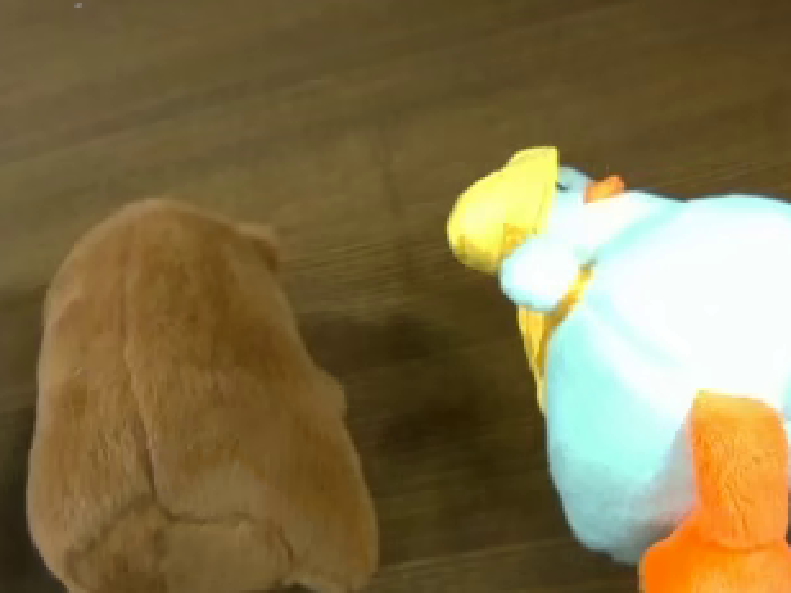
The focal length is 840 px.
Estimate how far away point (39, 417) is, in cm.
19.3
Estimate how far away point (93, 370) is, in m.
0.185
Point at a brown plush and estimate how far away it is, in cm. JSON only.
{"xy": [199, 496], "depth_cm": 17.7}
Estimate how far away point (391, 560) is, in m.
0.227
